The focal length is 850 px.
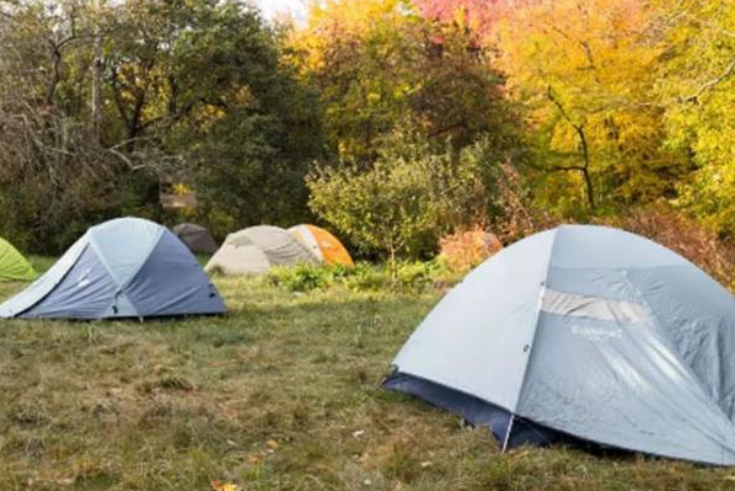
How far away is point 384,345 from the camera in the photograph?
864 centimetres

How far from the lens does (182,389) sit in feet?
21.7

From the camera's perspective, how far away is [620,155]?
2154 cm

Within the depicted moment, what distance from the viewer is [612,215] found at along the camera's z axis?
21134 millimetres

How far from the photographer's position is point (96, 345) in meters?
8.18

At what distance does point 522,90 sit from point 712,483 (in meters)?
17.9

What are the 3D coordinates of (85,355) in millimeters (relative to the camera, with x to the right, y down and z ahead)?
(-2644, 1025, 7709)

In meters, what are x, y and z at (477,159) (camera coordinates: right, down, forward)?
(2.34, -1.88, 19.18)

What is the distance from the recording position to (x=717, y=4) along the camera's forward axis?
13301mm

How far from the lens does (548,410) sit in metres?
5.44

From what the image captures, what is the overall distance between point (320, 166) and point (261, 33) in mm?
4433

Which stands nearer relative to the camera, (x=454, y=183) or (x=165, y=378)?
(x=165, y=378)

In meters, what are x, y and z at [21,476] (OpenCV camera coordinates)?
(-1.86, 1.25, 4.38)

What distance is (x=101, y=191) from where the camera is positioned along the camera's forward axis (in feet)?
64.8

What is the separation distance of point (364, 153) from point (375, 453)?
1876 cm

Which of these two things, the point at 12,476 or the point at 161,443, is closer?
the point at 12,476

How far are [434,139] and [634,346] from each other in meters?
16.6

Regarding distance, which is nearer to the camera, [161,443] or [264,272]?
[161,443]

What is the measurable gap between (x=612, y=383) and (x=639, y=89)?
50.5 feet

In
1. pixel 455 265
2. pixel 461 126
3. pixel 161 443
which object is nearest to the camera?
pixel 161 443

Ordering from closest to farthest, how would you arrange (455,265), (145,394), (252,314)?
1. (145,394)
2. (252,314)
3. (455,265)

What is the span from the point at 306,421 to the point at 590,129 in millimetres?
17228

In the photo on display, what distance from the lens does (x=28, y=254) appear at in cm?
1891
